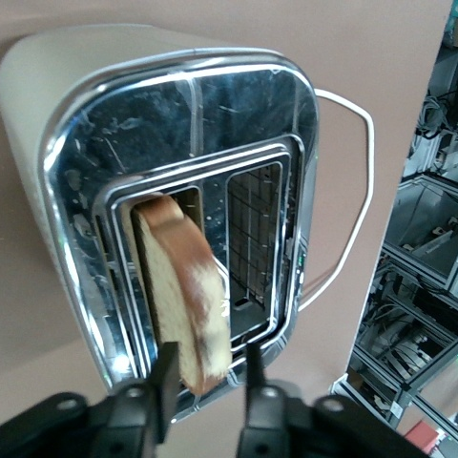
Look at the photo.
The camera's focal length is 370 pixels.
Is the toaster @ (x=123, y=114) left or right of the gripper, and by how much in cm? 3.4 left
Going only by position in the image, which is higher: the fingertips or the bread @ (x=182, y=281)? the bread @ (x=182, y=281)
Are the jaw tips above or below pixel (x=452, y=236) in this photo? below
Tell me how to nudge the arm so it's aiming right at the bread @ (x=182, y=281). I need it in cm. 1.3 left, then 3.9 up
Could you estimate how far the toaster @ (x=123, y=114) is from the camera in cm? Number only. 14.4
